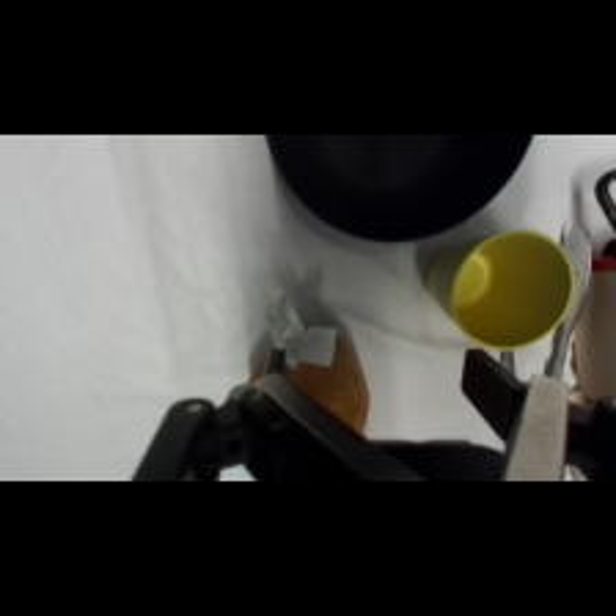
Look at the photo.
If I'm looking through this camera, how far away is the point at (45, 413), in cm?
The point at (45, 413) sits about 31.8 cm away.
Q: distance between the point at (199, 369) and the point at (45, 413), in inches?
Somewhere around 6.2 in.
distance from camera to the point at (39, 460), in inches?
About 13.0 in.
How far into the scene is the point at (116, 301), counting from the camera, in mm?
Estimated at 295 mm.
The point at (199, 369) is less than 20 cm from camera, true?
No.
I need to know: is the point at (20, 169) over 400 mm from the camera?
No.
